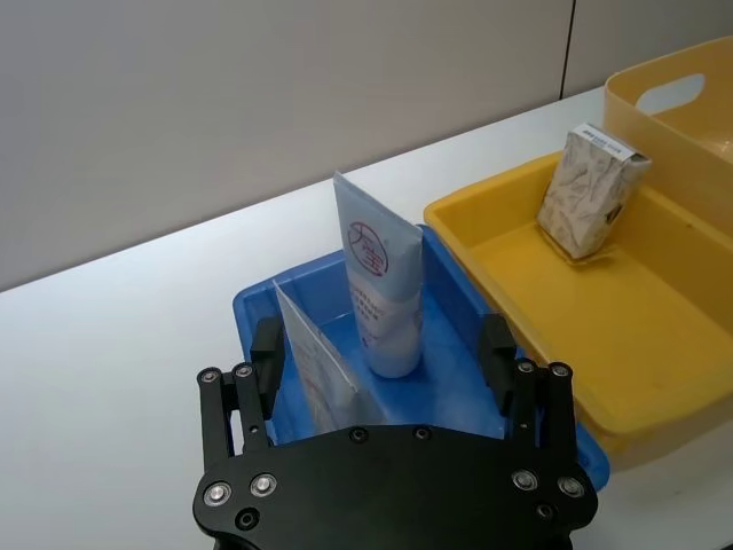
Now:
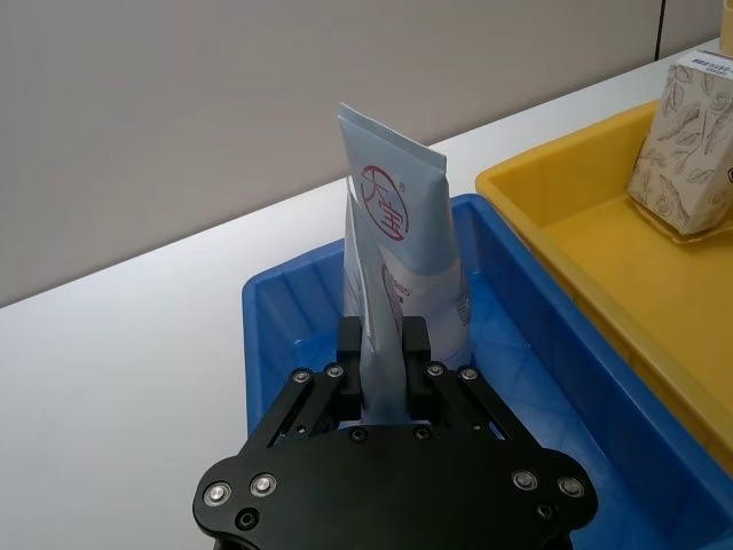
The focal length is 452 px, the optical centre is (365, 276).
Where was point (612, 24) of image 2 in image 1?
[528, 68]
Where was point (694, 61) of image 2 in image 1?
[584, 132]
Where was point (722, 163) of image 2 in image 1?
[601, 209]
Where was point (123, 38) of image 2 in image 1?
[102, 62]
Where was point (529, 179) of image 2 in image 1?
[464, 211]
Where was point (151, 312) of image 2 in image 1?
[130, 316]
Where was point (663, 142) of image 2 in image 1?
[562, 187]
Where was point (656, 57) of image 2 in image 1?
[561, 96]
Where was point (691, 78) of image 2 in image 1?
[581, 144]
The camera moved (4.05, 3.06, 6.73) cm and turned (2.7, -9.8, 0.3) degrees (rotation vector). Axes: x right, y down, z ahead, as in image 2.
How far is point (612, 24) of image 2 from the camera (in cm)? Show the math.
In image 1: (528, 68)
Lens distortion: small
Corrected for the turn = (528, 68) rotated by (-2.7, 9.8, -0.3) degrees = (616, 77)
Disparity in y = 77 - 24 = 53 px
Pixels from centre = 77 - 276 = -199 px
Depth = (focal length × move down - pixels from centre × move ahead) / disparity = (452 × 3.06 - (-199) × 6.73) / 53 = (1383.12 - (-1339.27)) / 53 = 2722.39 / 53 = 51.4 cm
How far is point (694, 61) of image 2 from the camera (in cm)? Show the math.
In image 1: (584, 132)
Lens distortion: small
Corrected for the turn = (584, 132) rotated by (-2.7, 9.8, -0.3) degrees = (684, 140)
Disparity in y = 140 - 61 = 79 px
Pixels from centre = 140 - 276 = -136 px
Depth = (focal length × move down - pixels from centre × move ahead) / disparity = (452 × 3.06 - (-136) × 6.73) / 79 = (1383.12 - (-915.28)) / 79 = 2298.4 / 79 = 29.1 cm
